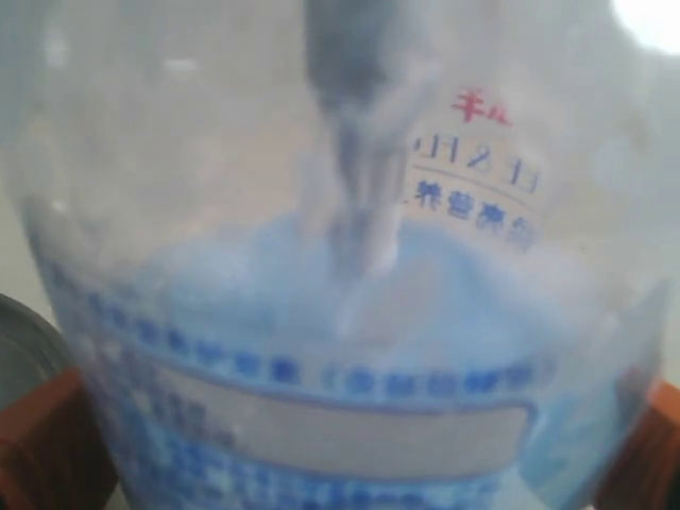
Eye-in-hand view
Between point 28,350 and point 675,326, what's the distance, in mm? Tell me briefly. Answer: About 298 millimeters, straight-line.
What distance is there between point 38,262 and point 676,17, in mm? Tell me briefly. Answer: Somewhere around 435 millimeters.
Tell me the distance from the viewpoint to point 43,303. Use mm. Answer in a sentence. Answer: I'd estimate 264 millimeters.
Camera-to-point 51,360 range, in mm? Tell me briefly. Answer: Depth: 216 millimeters.
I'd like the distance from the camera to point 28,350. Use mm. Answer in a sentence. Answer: It's 225 millimeters away.
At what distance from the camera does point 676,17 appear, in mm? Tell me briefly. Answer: Depth: 359 millimeters.
